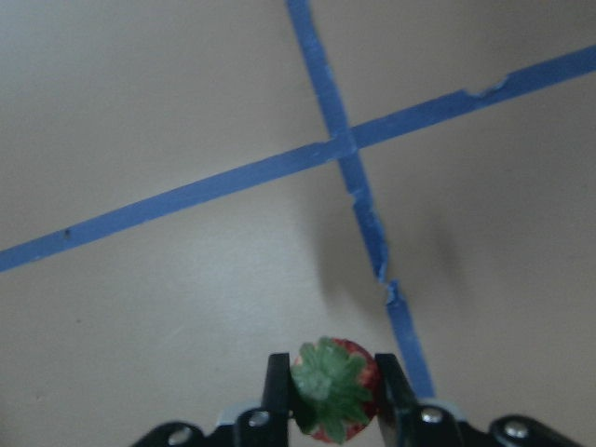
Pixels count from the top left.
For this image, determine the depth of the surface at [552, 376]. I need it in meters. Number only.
0.189

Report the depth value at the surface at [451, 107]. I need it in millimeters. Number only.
177

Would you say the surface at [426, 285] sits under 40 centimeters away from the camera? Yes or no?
Yes.

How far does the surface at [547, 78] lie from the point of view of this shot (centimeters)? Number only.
17.1

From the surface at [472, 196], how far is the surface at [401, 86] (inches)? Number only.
2.1

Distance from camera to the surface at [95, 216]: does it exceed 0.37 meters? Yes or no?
No.

